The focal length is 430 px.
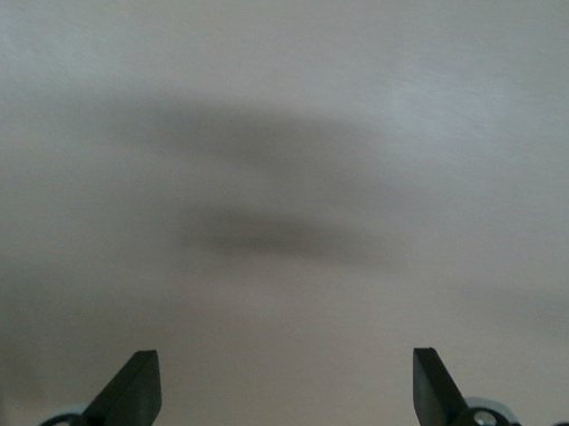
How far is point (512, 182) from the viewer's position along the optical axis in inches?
11.86

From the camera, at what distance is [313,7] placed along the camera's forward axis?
0.296 m

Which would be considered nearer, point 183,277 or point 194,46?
point 194,46

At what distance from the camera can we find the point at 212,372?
0.375 m

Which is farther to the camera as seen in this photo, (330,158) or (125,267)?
(125,267)

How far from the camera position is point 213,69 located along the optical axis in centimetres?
31.7

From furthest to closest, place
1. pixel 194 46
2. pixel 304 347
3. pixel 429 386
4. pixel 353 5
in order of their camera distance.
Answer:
pixel 304 347, pixel 194 46, pixel 353 5, pixel 429 386

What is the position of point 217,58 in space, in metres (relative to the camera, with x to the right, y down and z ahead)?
(-0.049, -0.113, 0.315)

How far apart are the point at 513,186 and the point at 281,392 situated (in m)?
0.250

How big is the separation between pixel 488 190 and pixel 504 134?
0.042 m

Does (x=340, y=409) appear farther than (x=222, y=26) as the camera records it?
Yes

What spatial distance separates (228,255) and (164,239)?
5.4 cm

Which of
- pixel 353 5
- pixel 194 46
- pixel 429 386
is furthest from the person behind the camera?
pixel 194 46

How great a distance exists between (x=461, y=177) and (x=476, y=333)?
125mm

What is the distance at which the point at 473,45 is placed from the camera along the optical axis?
0.285 m

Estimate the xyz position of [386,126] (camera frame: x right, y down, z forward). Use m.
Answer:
(0.075, -0.063, 0.307)

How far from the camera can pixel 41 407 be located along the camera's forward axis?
0.411 metres

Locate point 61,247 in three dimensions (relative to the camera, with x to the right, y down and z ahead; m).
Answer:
(-0.184, 0.028, 0.370)

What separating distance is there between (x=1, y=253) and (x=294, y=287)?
0.250 meters

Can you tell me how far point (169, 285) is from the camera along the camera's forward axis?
1.191ft

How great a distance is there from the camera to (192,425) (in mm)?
391

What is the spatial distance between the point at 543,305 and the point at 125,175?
1.117ft

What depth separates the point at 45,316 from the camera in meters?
0.388
